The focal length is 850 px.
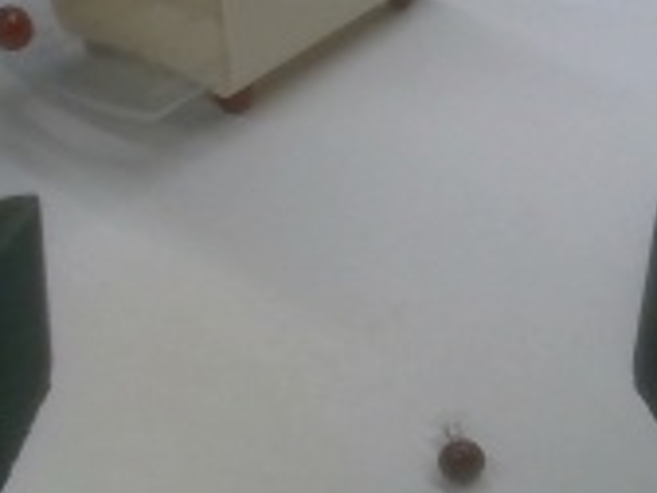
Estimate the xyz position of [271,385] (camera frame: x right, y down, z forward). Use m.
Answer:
(-0.017, 0.039, 0.243)

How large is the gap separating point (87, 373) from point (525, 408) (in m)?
0.12

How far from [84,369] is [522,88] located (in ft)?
0.71

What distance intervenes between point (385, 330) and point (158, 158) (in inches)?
5.09

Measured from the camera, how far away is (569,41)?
1.285 feet

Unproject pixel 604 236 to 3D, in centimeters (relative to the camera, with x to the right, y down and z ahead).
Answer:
(8.9, -0.4, 28.5)

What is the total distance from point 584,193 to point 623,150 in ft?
0.11

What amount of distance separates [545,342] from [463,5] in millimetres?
232

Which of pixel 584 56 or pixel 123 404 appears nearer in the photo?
pixel 123 404

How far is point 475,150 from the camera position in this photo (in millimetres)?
328

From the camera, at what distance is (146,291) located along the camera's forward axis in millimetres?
276

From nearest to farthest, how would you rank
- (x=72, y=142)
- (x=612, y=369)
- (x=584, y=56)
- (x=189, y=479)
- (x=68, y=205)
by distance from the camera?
(x=189, y=479) → (x=612, y=369) → (x=68, y=205) → (x=72, y=142) → (x=584, y=56)

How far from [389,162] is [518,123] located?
5.7 cm

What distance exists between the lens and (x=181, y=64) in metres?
0.34

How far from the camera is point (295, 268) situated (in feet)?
0.93

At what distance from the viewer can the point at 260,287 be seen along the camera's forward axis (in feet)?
0.90

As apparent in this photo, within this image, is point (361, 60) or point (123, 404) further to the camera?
point (361, 60)

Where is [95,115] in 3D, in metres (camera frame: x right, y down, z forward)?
(-0.103, -0.058, 0.365)

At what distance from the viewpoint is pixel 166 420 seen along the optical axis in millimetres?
235

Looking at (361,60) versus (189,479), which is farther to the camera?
(361,60)

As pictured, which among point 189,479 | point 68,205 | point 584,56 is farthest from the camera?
point 584,56

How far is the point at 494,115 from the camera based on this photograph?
34.7cm

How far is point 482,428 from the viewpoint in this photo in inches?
9.01
